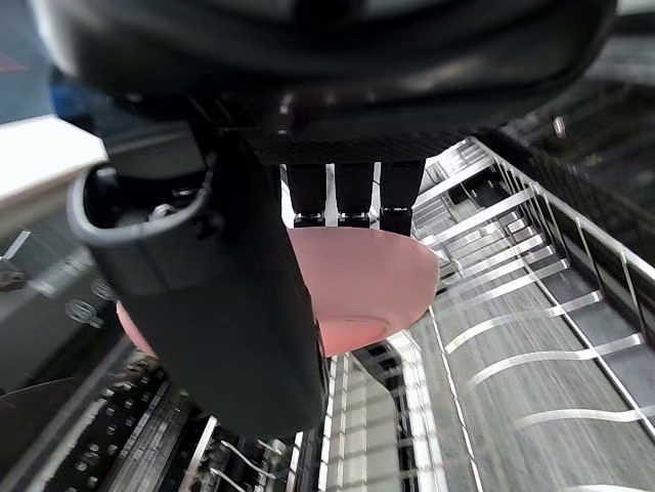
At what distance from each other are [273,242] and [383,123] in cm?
3.0

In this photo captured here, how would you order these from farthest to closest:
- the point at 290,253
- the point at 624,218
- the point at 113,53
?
the point at 624,218
the point at 290,253
the point at 113,53

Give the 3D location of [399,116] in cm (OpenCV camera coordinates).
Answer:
(1.2, -2.3, 5.4)

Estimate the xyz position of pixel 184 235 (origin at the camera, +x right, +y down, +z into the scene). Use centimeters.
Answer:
(-2.3, -0.3, 4.8)

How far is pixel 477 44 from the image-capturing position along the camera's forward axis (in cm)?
4.3

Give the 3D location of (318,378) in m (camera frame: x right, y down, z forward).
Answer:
(-0.004, 0.033, 0.081)

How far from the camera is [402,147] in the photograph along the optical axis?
7.5 centimetres

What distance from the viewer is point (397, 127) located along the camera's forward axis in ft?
0.187

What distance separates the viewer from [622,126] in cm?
13.4

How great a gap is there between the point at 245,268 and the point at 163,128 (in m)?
0.026

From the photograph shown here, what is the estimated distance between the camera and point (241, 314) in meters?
0.059

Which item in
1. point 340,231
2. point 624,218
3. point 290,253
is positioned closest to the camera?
point 290,253

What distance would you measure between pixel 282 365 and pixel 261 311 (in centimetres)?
1.6

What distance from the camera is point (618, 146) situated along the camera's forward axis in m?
0.141

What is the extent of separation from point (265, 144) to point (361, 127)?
0.085ft

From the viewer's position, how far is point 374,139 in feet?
0.237

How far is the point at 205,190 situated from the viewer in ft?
0.164

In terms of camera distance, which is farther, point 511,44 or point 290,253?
point 290,253

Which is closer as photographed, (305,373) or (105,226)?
(105,226)

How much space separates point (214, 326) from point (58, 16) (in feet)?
0.165

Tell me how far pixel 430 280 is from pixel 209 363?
0.091 metres

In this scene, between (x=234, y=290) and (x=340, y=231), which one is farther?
(x=340, y=231)

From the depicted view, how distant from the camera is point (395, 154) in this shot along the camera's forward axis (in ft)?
0.259
